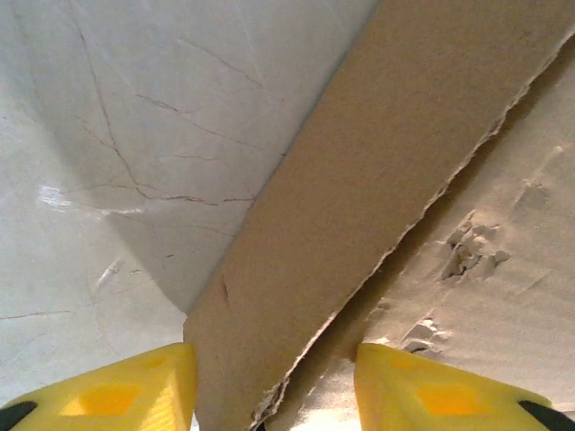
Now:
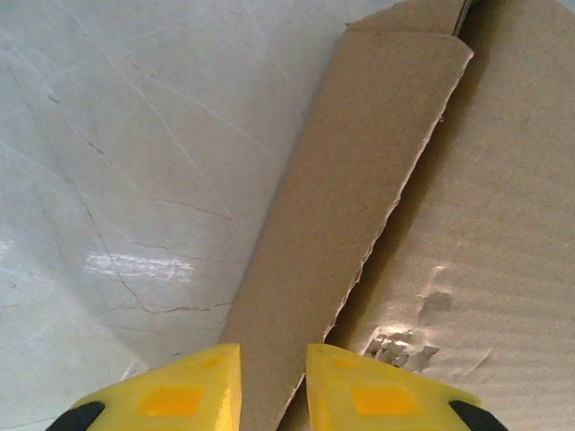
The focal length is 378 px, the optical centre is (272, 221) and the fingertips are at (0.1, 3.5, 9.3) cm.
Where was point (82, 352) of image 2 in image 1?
[54, 238]
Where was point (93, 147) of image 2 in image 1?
out of view
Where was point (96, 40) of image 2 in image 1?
out of view
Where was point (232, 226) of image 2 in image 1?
[261, 96]
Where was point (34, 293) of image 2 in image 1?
out of view
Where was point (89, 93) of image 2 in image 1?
out of view
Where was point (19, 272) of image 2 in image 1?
out of view
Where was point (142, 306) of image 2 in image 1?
[136, 187]
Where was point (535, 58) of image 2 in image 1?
out of view
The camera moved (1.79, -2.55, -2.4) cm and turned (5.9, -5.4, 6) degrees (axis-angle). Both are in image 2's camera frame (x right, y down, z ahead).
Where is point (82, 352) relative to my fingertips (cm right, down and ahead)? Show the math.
Match in image 1: (54, 238)
Lens distortion: small
With the camera's turn undone = (54, 238) rotated by (-5.9, 5.4, -6) degrees = (102, 296)
Shift in y = 296 − 352 = -56 px
Pixels from centre = 296 − 221 = 75 px
Depth = (focal length × move down − pixels from centre × move ahead) / shift = (378 × (-2.55) − 75 × (-2.4)) / (-56) = (-963.9 − (-180)) / (-56) = -783.9 / (-56) = 14.0 cm
Right of the camera = (x − centre x) × depth / focal length = (82 − 272) × 14.0 / 378 = -7.0 cm
Down from the camera = (y − centre y) × depth / focal length = (352 − 221) × 14.0 / 378 = 4.9 cm
Offset = (right, down, depth) − fingertips = (-7.0, 4.9, 14.0) − (0.1, 3.5, 9.3) = (-7.1, 1.4, 4.7) cm
Between the fingers? no
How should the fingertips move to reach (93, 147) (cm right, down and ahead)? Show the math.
Match in image 1: out of view, so can't triangulate
Estimated depth ≈ 10.6 cm
Right of the camera = (x − centre x) × depth / focal length = (93 − 272) × 10.6 / 378 = -5.0 cm
Down from the camera = (y − centre y) × depth / focal length = (147 − 221) × 10.6 / 378 = -2.1 cm
Offset = (right, down, depth) − fingertips = (-5.0, -2.1, 10.6) − (0.1, 3.5, 9.3) = (-5.1, -5.6, 1.3) cm
Between the fingers? no
